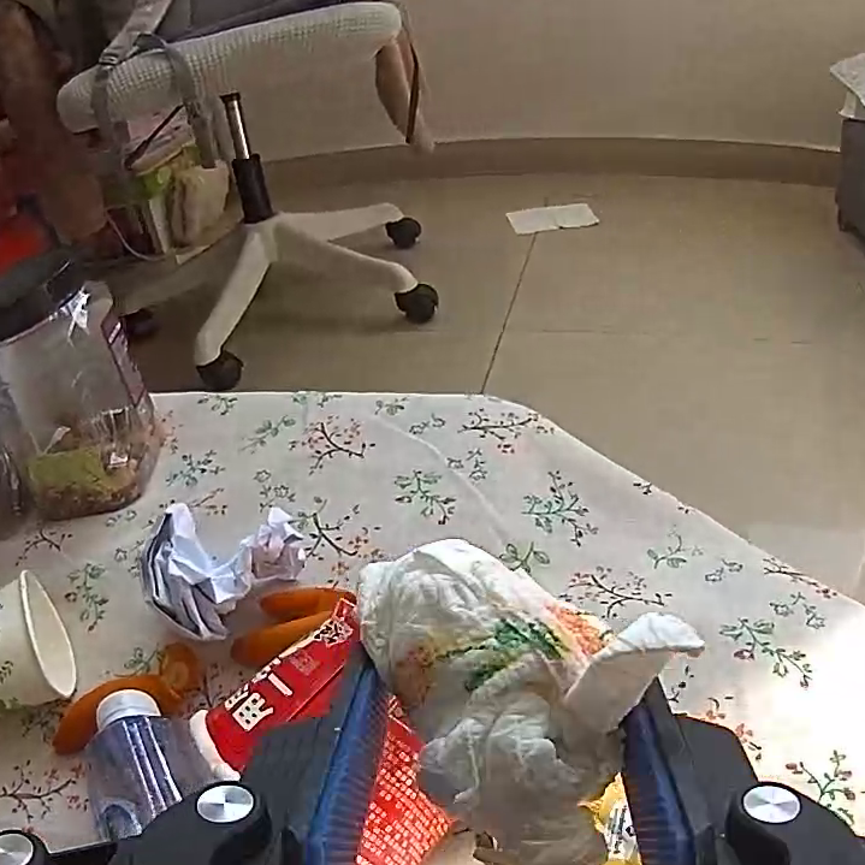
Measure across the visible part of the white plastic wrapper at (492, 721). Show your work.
True span ≈ 3.5 cm
Endpoints: (458, 817), (540, 586)
Apparent span = √((540 - 458)² + (817 - 586)²) = 245 px
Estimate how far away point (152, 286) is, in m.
1.174
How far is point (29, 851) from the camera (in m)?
0.061
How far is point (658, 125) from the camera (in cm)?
154.7
